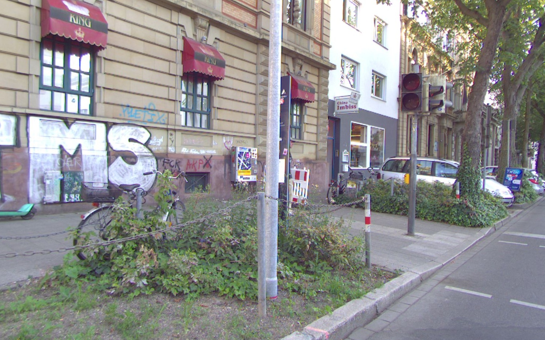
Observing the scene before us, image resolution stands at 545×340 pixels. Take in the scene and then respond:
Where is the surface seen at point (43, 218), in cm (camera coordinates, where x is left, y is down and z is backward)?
(429, 87, -666)

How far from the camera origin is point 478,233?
8.51m

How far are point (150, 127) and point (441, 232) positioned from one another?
7.13 meters

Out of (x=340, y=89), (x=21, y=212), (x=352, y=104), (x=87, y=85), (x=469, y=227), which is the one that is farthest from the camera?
(x=340, y=89)

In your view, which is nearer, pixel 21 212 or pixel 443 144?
pixel 21 212

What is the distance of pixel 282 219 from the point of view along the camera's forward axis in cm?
606

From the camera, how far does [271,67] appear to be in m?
3.68

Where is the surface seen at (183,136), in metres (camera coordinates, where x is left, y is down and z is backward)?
(2.44, -0.87, -9.91)

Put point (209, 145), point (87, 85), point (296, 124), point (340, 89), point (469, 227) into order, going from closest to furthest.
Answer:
point (87, 85), point (469, 227), point (209, 145), point (296, 124), point (340, 89)

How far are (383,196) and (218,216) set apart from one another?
23.3 feet

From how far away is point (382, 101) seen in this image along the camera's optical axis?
20.8 m

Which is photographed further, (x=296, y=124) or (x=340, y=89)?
(x=340, y=89)

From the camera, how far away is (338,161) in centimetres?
1708

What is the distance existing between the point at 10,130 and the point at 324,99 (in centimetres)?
1152

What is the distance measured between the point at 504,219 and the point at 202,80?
9.37 meters

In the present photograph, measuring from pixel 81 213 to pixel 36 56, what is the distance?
4.75 m

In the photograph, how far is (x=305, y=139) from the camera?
14425 millimetres

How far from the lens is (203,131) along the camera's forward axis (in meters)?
10.4

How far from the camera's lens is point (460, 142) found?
417 inches

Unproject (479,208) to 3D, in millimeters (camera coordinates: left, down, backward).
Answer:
(-5419, 970, -10071)

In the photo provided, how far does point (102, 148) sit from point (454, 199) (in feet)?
27.9

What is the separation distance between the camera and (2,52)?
6.51 metres
